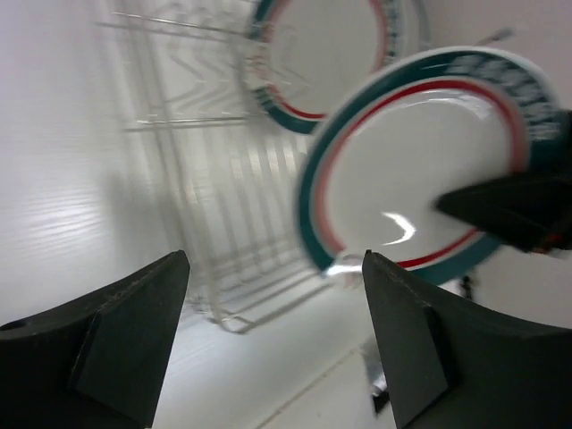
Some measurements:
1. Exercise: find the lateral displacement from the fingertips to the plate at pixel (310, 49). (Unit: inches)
1.4 inches to the right
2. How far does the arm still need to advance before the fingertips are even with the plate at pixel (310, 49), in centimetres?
34.5 centimetres
